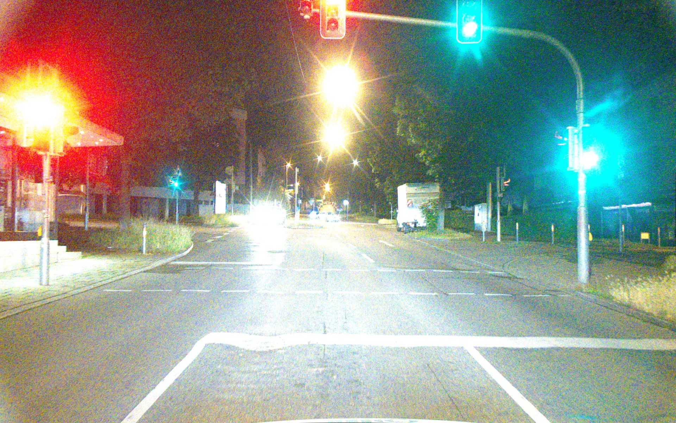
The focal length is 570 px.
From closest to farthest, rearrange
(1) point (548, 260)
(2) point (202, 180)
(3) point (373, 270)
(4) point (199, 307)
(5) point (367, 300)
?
1. (4) point (199, 307)
2. (5) point (367, 300)
3. (3) point (373, 270)
4. (1) point (548, 260)
5. (2) point (202, 180)

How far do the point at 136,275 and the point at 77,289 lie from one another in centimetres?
241

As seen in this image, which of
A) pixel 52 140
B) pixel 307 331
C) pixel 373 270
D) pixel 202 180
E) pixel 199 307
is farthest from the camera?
pixel 202 180

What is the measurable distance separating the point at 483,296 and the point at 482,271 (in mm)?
4255

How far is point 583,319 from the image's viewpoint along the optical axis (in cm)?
819

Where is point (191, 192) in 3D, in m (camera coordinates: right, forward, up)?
(-17.38, 64.70, 1.64)

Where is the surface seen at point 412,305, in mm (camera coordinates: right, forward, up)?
(1112, 9111, -1486)

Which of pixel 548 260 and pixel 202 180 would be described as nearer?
pixel 548 260

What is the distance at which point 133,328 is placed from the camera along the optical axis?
718 cm

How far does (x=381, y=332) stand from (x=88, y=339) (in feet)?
11.3

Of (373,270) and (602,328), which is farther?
(373,270)

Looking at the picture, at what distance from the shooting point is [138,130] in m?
23.0

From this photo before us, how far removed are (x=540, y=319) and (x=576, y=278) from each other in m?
5.00

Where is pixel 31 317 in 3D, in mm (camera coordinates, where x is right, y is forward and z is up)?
(-4287, 7811, -1434)

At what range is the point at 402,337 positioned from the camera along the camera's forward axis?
675 centimetres

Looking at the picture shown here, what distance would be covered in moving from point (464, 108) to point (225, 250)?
14764 mm

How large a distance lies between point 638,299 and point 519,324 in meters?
2.71

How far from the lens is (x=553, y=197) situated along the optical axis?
46.5 m

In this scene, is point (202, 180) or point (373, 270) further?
point (202, 180)

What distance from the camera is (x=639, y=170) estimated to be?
34.3m

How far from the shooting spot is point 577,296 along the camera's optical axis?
1029 centimetres

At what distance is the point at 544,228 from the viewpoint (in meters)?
30.6

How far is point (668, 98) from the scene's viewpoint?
31334mm
